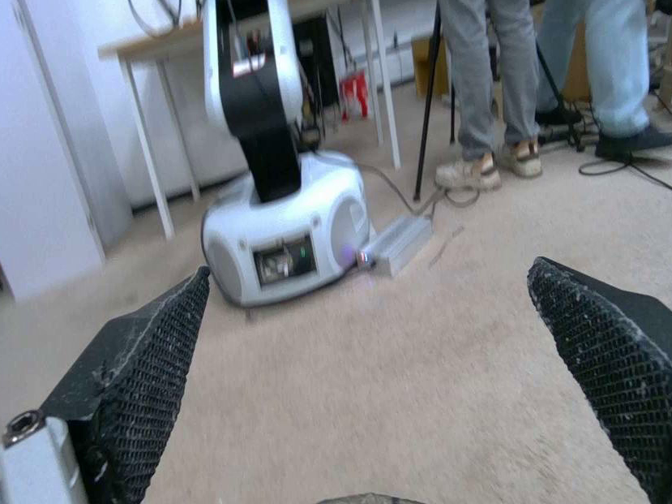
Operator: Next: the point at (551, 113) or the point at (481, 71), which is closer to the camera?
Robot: The point at (481, 71).
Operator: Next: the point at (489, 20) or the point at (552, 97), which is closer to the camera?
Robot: The point at (489, 20).
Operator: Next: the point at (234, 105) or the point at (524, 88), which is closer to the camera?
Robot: The point at (234, 105).
